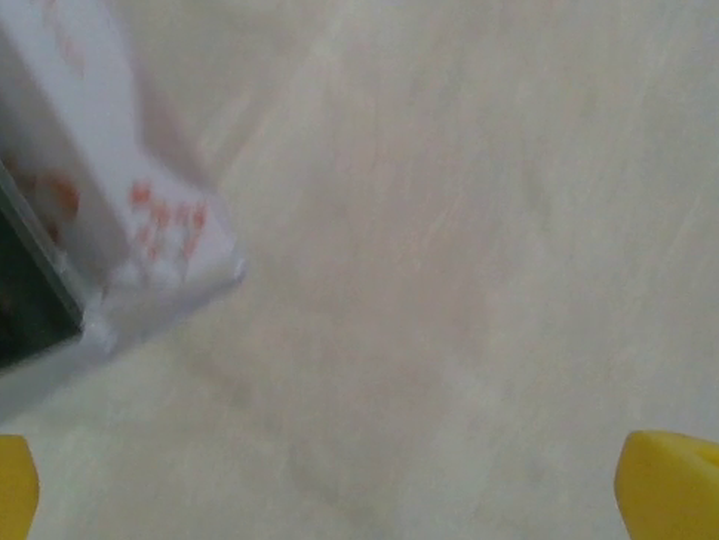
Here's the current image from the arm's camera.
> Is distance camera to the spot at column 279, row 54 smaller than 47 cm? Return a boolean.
true
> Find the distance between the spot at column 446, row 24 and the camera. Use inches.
I'd estimate 9.3 in.
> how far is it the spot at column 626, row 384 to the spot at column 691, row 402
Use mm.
roughly 52 mm
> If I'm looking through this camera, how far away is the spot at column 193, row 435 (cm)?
Approximately 19.2 cm.
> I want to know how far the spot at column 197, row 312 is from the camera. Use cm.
The spot at column 197, row 312 sits about 19.1 cm away.
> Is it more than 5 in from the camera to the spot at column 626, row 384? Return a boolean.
true
